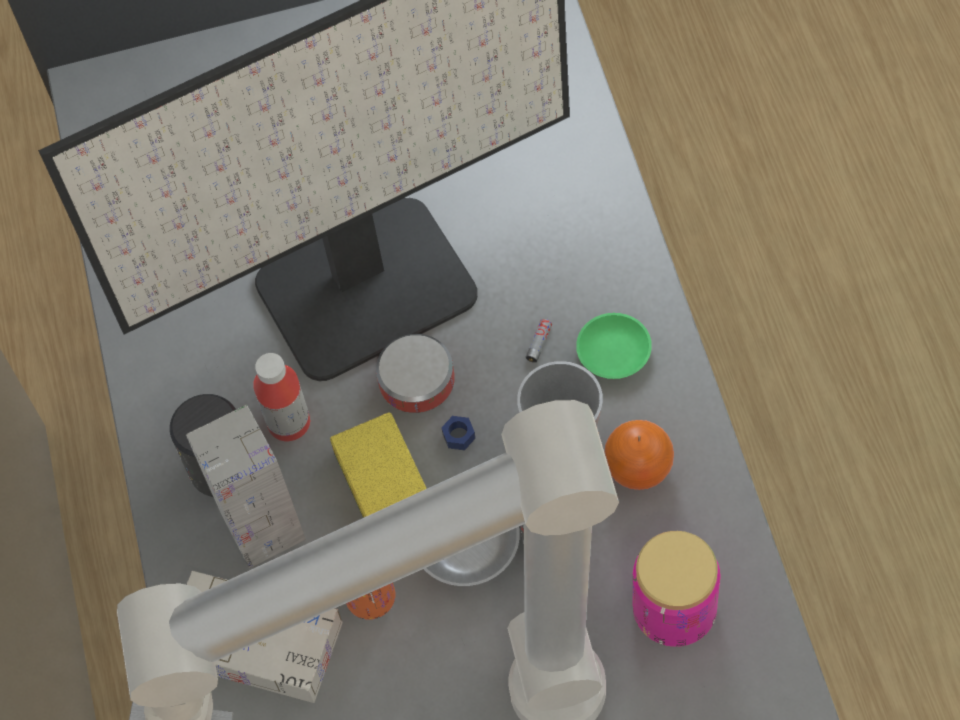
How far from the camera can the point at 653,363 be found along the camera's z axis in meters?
2.197

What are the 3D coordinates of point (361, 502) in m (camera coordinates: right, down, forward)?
(-0.126, 0.151, 2.100)

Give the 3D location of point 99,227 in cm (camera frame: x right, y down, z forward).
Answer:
(-36.9, -12.8, 192.2)

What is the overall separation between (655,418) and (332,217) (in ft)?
1.357

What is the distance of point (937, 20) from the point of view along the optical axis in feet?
11.455

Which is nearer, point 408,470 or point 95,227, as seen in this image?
point 95,227

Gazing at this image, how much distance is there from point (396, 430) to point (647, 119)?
1436 mm

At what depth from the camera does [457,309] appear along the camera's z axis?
88.00 inches

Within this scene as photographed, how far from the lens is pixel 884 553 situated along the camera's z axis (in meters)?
3.023

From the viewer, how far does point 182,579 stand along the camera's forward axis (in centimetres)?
211.2

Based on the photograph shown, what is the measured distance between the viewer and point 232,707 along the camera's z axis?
6.693ft

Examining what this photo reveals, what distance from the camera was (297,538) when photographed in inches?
83.10

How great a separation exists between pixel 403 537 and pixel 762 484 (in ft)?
5.218

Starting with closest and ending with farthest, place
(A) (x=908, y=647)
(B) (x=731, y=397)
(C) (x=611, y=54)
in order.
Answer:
(A) (x=908, y=647) < (B) (x=731, y=397) < (C) (x=611, y=54)

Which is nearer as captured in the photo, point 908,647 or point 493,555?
point 493,555

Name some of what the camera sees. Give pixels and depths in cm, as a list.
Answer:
- bowl [614, 345]: 220.6 cm
- can [415, 373]: 217.1 cm

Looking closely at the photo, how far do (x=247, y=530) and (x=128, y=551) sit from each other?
1.123 meters

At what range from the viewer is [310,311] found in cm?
224.7
